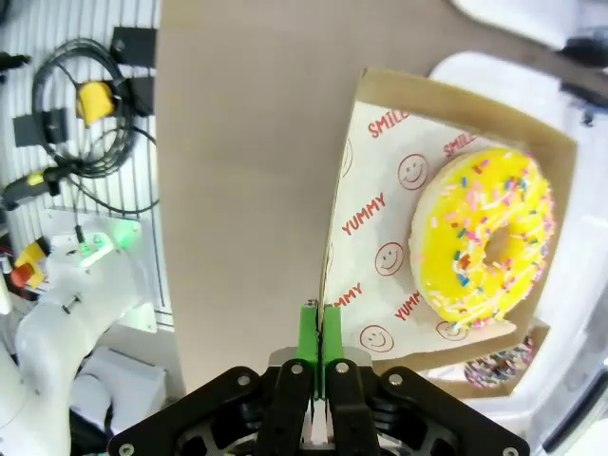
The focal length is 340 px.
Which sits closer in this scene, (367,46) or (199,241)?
(367,46)

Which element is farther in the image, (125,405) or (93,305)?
(125,405)

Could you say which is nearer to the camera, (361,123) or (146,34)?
(361,123)

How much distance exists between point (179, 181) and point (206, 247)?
3.08 inches

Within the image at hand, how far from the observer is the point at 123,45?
0.396 m

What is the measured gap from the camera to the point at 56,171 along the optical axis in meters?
0.464

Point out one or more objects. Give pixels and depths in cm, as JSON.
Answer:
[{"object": "yellow sprinkled donut", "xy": [484, 238], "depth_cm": 13.9}, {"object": "cardboard box", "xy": [375, 171], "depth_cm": 14.1}]

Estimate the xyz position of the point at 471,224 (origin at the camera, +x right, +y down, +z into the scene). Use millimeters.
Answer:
(71, -5, 135)

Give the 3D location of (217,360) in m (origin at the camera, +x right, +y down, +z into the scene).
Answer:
(-0.121, 0.171, 0.445)

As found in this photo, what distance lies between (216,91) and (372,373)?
11.12 inches

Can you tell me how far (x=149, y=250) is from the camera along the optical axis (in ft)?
1.819

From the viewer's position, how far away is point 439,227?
13.5 centimetres

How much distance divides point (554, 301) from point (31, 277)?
0.887 metres

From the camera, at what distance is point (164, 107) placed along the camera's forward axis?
0.307 m

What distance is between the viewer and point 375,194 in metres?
0.144

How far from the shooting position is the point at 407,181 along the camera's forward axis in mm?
144

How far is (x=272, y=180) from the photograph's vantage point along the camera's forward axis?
330 millimetres

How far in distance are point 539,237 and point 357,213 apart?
0.322ft
